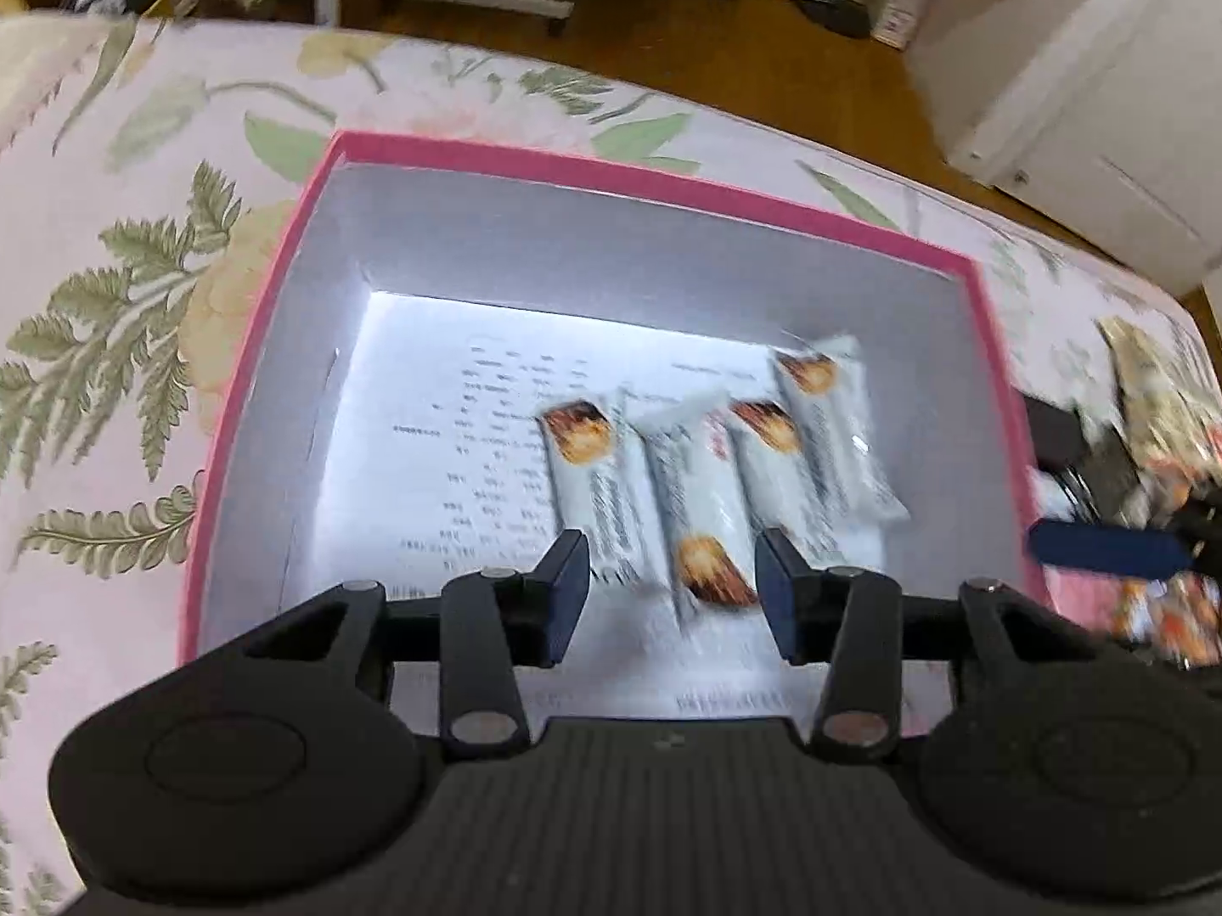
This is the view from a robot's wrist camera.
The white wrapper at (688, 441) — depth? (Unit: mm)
Maybe 285 millimetres.

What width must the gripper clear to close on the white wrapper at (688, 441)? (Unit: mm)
37 millimetres, roughly.

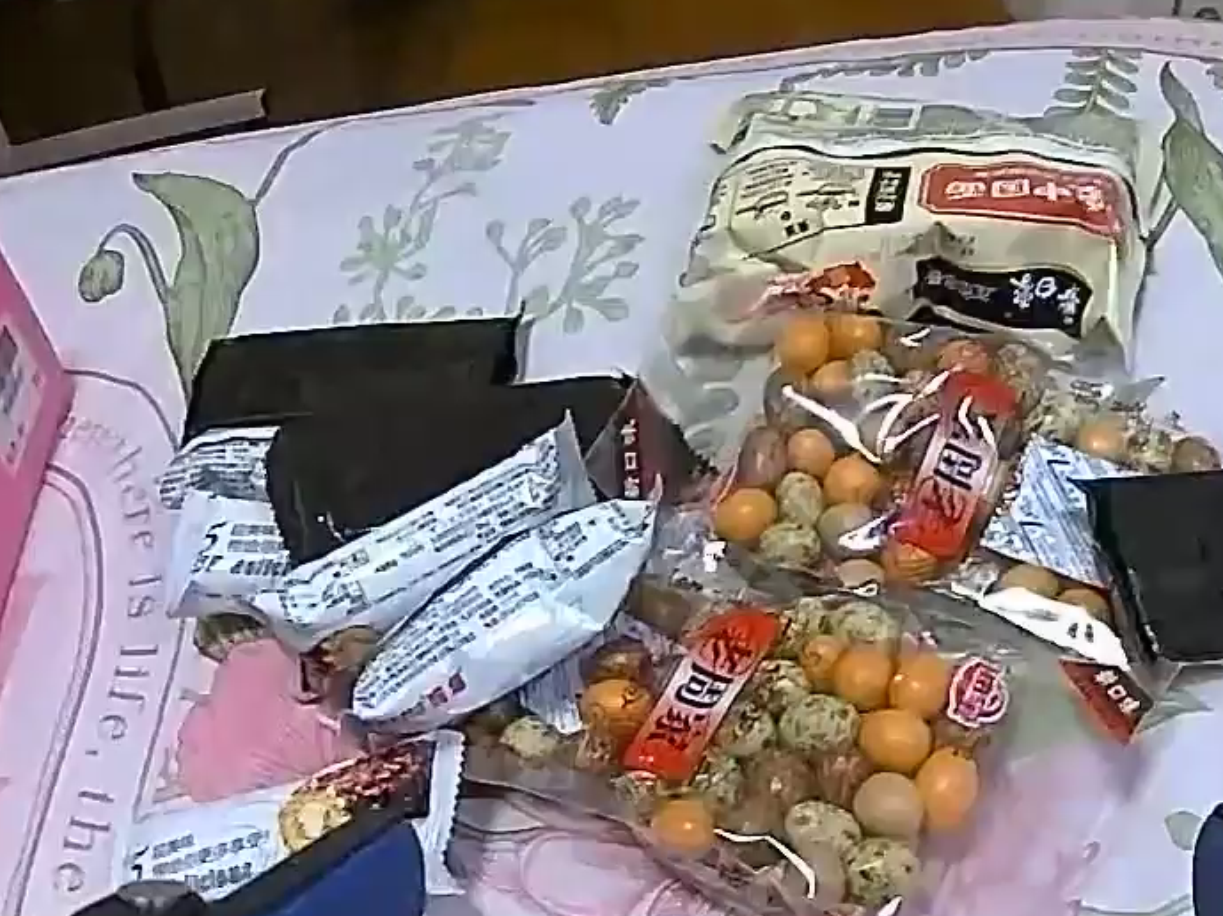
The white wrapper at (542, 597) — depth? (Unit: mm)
Maybe 333 millimetres.

